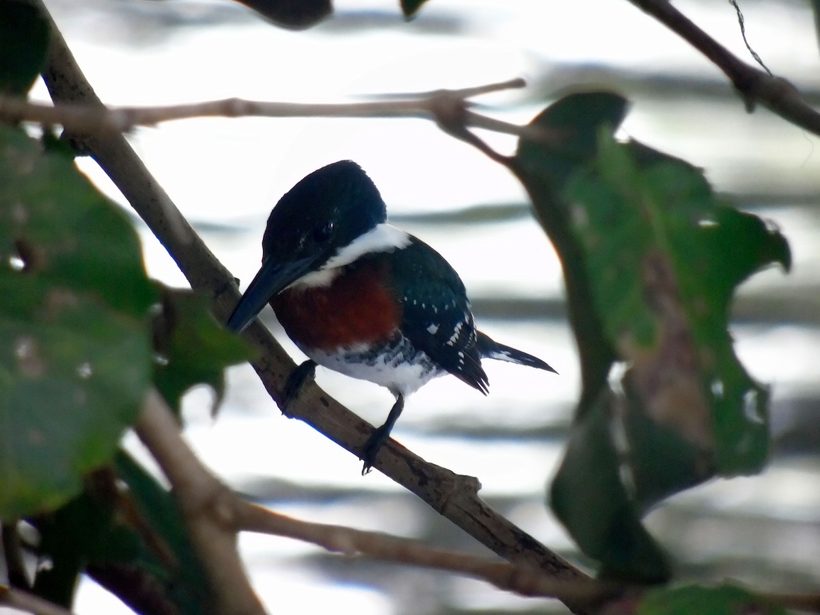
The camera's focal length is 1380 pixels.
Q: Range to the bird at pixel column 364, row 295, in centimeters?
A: The camera is 55.6 centimeters from the bird at pixel column 364, row 295.
